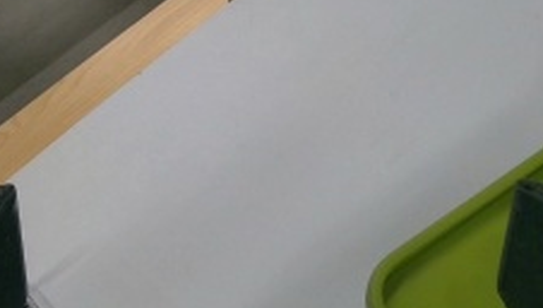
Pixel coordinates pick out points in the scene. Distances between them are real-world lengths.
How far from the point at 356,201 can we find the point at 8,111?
1.45 m

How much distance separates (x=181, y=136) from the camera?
14.32 inches

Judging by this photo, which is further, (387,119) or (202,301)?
(387,119)

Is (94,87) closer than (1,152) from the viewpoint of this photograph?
No

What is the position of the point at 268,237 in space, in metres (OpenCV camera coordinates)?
(-0.003, 0.047, 0.296)

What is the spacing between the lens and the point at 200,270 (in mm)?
290

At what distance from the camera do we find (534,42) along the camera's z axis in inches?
14.14

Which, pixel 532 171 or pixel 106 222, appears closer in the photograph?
pixel 532 171

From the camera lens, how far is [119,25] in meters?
1.66

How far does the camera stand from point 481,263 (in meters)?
0.16

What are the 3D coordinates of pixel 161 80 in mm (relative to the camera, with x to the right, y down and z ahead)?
(-88, -58, 411)

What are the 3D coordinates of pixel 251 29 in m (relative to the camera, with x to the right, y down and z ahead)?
(-0.018, -0.101, 0.430)

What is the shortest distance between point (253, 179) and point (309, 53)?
11.9cm

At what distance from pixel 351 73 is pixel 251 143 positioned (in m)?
0.09

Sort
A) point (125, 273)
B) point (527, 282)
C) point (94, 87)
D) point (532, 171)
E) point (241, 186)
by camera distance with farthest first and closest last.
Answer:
point (94, 87)
point (241, 186)
point (125, 273)
point (532, 171)
point (527, 282)

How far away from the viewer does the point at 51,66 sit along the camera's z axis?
1.59m

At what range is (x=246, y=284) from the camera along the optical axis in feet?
0.91

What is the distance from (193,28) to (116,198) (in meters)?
0.22

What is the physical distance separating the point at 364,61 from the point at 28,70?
4.922ft

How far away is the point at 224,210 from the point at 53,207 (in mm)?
123

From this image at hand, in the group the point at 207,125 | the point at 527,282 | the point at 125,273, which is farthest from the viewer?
the point at 207,125

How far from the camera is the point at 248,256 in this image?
0.29m

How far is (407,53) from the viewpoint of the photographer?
0.38 meters
